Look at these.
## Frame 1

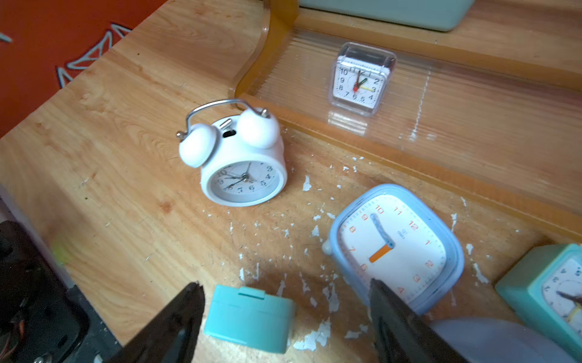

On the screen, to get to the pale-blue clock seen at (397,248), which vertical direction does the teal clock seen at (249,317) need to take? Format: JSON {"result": "up"}
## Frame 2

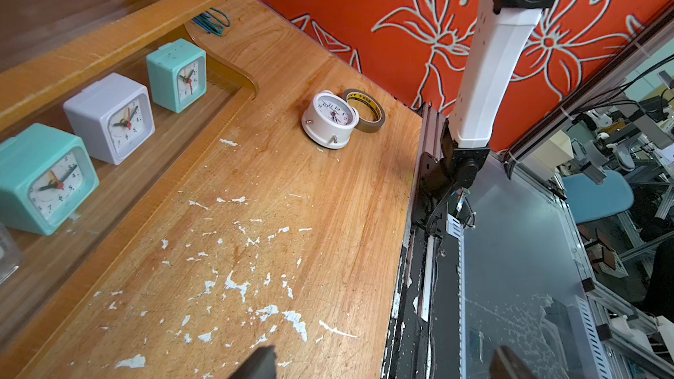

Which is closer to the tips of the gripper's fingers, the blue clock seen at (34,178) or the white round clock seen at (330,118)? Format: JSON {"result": "blue clock"}
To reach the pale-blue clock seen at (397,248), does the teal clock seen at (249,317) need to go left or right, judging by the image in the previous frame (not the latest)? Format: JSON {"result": "right"}
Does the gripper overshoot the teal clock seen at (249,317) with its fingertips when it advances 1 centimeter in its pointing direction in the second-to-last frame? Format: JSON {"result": false}
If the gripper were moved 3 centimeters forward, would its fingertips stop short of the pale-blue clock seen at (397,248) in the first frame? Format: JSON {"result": true}
